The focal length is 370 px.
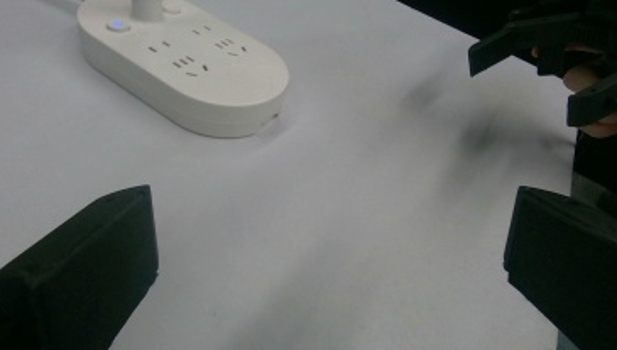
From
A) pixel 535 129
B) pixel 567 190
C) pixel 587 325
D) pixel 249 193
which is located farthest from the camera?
pixel 535 129

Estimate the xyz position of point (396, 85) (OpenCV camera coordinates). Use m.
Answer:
(0.088, -0.091, 0.374)

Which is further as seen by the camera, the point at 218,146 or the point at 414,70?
the point at 414,70

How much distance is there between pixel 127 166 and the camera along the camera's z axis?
0.224m

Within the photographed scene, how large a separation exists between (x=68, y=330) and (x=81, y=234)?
1.6cm

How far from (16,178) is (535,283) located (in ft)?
0.802

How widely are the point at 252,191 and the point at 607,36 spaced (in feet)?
0.885

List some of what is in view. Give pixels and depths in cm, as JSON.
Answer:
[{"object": "small button", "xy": [117, 26], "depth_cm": 26.3}]

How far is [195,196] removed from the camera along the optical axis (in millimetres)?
222

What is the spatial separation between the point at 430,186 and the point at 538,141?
0.167 metres

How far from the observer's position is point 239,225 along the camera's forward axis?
0.714 ft

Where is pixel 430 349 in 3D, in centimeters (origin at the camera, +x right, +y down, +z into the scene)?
(6.5, 9.4, 19.9)

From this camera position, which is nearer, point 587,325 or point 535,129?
point 587,325

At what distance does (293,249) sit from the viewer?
216 millimetres

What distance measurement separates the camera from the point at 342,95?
336 millimetres

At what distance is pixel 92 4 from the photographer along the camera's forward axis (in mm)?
279

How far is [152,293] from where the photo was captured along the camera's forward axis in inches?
7.05

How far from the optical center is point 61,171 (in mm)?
209
